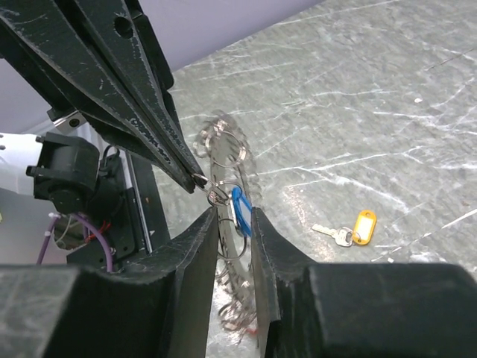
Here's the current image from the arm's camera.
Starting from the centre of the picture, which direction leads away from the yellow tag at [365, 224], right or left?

left

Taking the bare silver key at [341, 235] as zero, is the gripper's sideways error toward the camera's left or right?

left

